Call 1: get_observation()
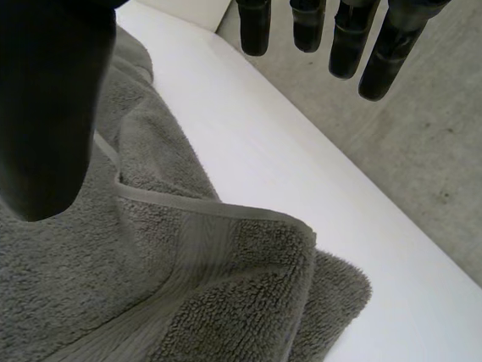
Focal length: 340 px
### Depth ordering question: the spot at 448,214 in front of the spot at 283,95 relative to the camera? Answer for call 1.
yes

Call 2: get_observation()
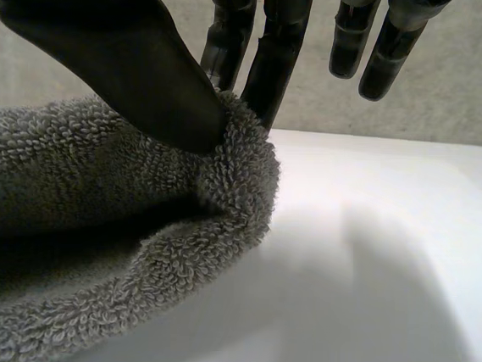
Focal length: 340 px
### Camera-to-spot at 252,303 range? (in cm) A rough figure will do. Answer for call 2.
22 cm

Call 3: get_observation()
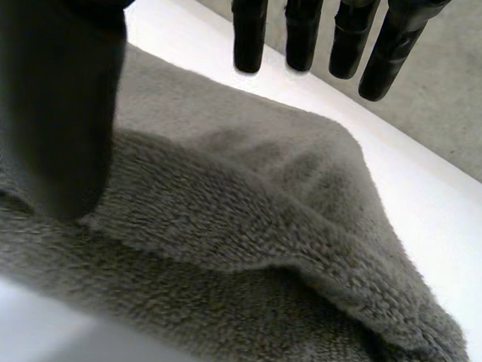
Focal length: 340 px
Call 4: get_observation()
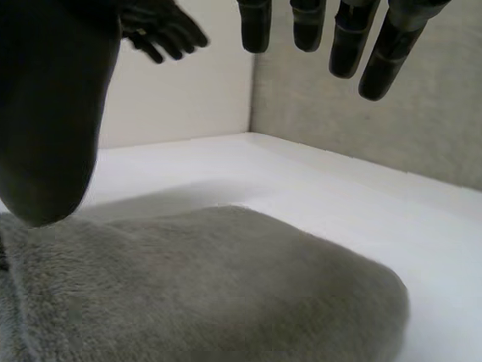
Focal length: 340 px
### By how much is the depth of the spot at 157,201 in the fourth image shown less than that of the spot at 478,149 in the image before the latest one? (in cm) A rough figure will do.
11 cm

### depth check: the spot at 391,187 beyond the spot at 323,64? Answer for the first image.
no

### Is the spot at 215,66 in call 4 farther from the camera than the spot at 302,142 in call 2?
yes

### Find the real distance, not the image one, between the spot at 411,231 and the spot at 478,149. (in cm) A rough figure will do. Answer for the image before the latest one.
34 cm

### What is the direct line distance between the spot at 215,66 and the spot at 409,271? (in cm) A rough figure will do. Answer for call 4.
68 cm

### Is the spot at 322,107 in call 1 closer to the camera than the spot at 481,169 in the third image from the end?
no

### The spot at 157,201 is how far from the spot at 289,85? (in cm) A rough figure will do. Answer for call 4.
56 cm

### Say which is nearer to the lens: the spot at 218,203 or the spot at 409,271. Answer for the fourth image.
the spot at 409,271

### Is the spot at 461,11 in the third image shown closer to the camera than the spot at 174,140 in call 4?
yes

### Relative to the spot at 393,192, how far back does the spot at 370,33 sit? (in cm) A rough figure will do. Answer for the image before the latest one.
22 cm

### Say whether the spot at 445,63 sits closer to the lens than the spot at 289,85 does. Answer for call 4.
yes

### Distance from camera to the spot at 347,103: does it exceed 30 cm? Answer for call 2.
yes

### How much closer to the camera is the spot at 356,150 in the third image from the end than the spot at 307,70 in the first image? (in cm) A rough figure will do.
27 cm

